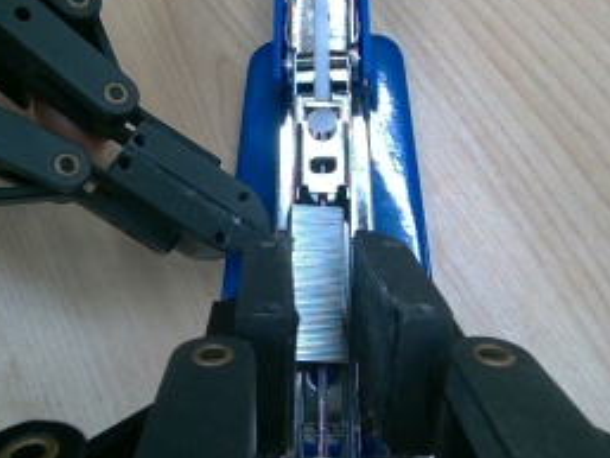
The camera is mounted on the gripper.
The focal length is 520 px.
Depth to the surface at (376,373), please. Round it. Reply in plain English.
Measured from the camera, the surface at (376,373) is 8 centimetres away.
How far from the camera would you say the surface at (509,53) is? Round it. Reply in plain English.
From the lens, the surface at (509,53) is about 17 centimetres away.
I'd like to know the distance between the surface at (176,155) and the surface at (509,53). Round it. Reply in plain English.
As the crow flies, the surface at (176,155) to the surface at (509,53) is 12 centimetres.
